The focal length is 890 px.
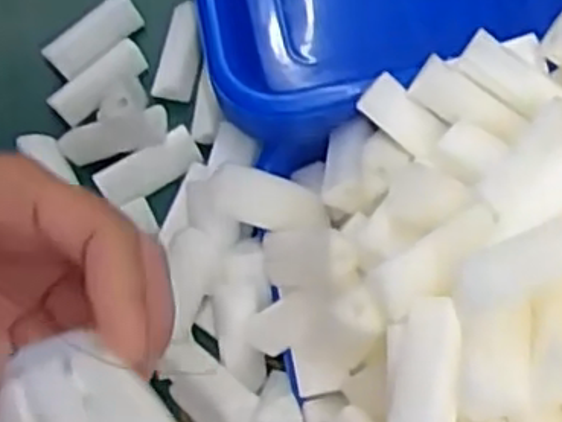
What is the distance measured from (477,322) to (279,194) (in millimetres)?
102

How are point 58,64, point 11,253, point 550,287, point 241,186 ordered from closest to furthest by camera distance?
point 550,287, point 11,253, point 241,186, point 58,64

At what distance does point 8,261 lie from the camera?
297 millimetres

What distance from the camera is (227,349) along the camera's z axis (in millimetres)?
344

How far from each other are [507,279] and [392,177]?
6.6 cm

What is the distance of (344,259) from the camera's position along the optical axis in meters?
0.308

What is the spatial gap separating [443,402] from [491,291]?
3.9cm

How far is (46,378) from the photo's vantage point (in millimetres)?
236

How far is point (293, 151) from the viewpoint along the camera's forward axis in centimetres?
37.2

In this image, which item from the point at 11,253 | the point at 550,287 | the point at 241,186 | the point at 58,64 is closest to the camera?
the point at 550,287

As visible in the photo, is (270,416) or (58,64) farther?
(58,64)

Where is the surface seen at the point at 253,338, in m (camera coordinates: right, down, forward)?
(-0.010, 0.049, 0.338)

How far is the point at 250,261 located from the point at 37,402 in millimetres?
127

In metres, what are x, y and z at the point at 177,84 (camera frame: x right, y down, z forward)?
(-0.047, -0.058, 0.411)

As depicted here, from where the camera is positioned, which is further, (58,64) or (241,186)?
(58,64)

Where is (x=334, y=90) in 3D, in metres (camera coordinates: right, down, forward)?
(0.021, -0.047, 0.346)

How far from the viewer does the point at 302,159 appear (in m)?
0.372

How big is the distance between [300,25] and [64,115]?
0.114m

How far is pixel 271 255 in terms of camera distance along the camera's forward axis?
34.2cm

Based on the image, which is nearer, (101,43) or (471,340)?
(471,340)

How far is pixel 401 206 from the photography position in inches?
11.96

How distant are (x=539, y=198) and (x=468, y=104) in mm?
53

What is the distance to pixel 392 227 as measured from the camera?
303 millimetres
